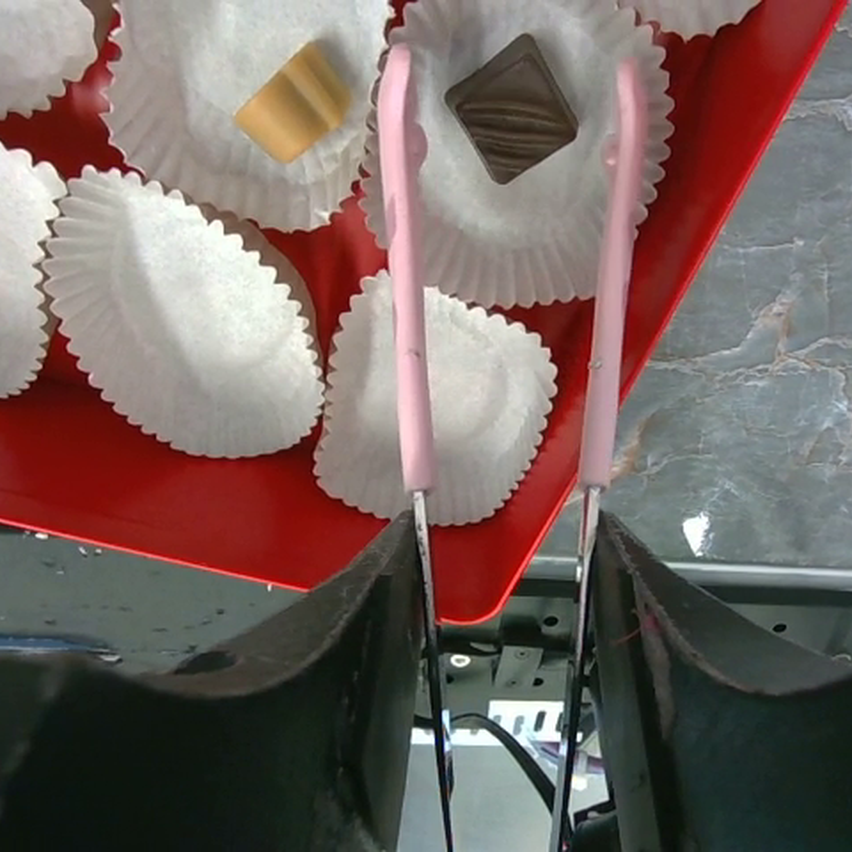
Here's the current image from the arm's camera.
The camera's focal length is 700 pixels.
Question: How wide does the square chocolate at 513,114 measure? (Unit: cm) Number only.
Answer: 2.5

